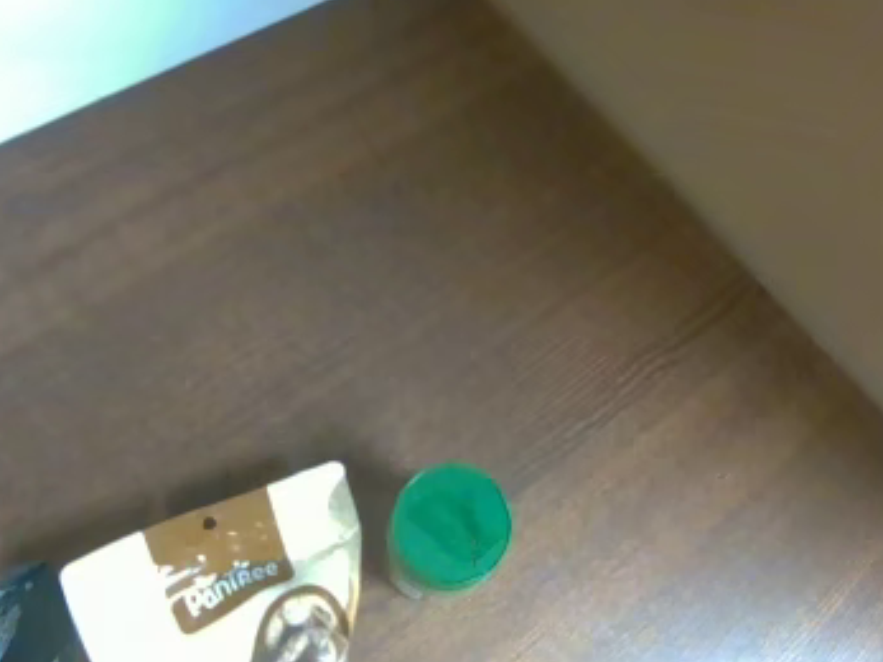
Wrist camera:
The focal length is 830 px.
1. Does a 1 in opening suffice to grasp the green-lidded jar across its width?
no
